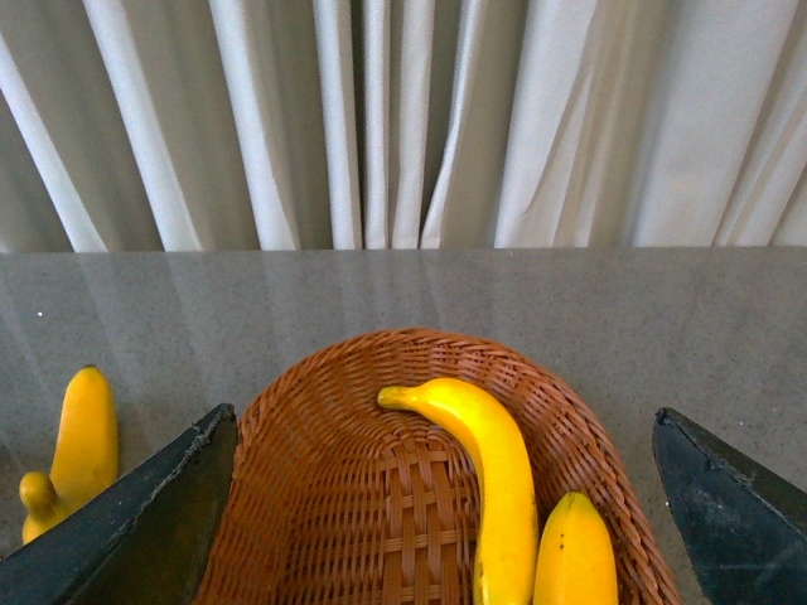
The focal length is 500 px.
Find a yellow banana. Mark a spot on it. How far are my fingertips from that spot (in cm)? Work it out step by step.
Where the fingertips would meet: pixel (443, 421), depth ≈ 10.0 cm
Yellow banana: pixel (575, 574), depth ≈ 22.9 cm
Forward = object depth - fingertip depth = 22.9 - 10.0 = 12.9 cm
Right of the fingertips ≈ 7.1 cm
Down from the fingertips ≈ 10.0 cm
Straight-line distance = sqrt(forward^2 + right^2 + down^2) = sqrt(12.9^2 + 7.1^2 + 10.0^2) = 17.8 cm
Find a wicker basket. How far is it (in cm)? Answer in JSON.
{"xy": [354, 503], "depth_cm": 32.4}
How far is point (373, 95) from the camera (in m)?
0.528
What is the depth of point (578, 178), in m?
0.588
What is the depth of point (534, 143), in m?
0.557
